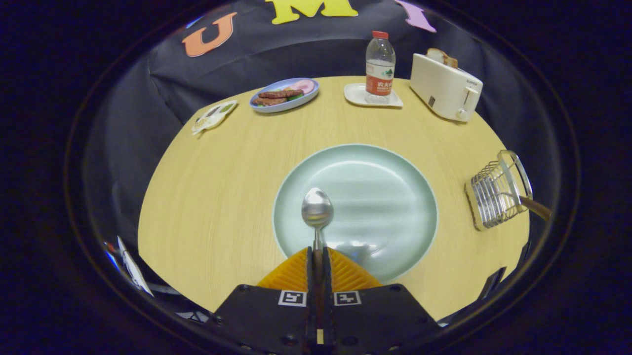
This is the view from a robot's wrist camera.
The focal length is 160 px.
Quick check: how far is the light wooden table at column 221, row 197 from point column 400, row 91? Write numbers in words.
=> fifty-five centimetres
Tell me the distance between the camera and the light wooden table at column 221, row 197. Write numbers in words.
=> twenty-four centimetres
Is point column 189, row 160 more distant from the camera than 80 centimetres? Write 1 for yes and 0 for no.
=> 0
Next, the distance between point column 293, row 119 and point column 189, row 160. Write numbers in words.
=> thirty-two centimetres
